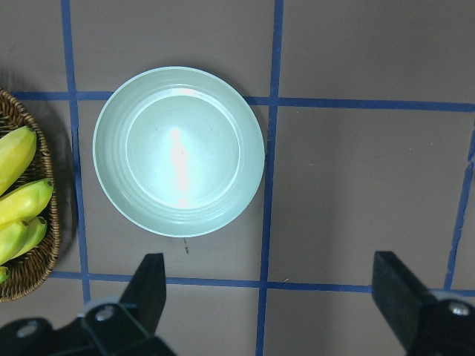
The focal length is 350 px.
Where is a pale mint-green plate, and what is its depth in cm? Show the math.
Location: (179, 144)
Opposite edges: (93, 151), (263, 151)
Apparent size = 263 - 93 = 170 px
Actual size ≈ 19.6 cm
Depth = focal length * actual size / apparent size = 350 * 19.6 / 170 = 40.4 cm
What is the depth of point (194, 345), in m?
0.48
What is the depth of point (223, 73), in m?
0.40
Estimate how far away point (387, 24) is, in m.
0.38
